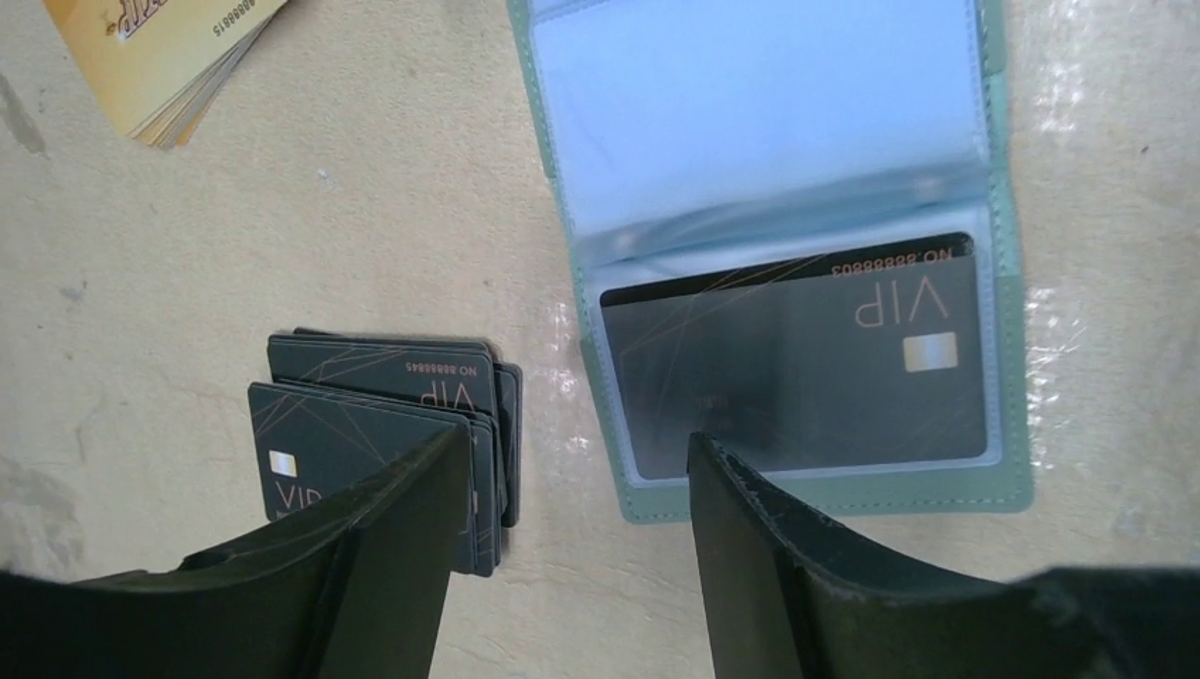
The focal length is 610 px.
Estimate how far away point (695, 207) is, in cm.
14.5
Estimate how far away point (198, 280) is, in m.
0.213
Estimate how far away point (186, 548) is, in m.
0.257
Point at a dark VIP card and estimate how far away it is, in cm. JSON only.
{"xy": [805, 357], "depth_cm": 14.6}
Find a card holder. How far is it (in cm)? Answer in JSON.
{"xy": [773, 133], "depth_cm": 13.6}
